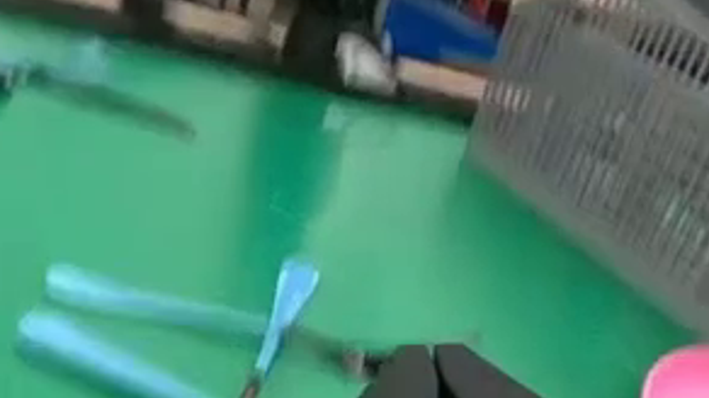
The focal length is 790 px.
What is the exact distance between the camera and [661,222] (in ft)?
1.668

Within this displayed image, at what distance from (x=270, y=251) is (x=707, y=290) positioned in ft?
0.876

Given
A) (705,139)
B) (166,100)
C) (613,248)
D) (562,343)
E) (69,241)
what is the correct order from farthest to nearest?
(166,100), (613,248), (705,139), (562,343), (69,241)

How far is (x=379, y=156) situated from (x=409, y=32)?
8.887 ft

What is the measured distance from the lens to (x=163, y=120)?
0.567 metres

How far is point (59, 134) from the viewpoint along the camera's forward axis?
502mm

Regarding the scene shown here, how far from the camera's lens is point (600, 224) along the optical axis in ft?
1.812

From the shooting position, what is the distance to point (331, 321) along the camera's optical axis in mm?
391

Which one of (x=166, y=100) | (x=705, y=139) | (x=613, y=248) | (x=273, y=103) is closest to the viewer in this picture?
(x=705, y=139)

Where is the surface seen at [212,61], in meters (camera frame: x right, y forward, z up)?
(-0.129, 0.721, 0.123)

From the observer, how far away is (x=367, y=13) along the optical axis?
2.368ft

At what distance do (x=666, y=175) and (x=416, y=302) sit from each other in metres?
0.196

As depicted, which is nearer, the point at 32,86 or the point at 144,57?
the point at 32,86

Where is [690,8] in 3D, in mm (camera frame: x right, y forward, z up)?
(248, 589, 140)

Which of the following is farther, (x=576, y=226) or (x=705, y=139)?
(x=576, y=226)

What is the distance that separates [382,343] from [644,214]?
23.2cm

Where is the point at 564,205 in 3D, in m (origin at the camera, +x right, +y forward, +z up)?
(0.154, 0.582, -0.005)

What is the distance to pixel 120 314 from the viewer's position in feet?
1.153

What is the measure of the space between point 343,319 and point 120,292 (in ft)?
0.359

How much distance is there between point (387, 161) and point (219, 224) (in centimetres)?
19.7

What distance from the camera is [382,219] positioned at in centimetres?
51.7

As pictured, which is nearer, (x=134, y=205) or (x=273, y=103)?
(x=134, y=205)

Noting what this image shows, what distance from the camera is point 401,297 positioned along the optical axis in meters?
0.432
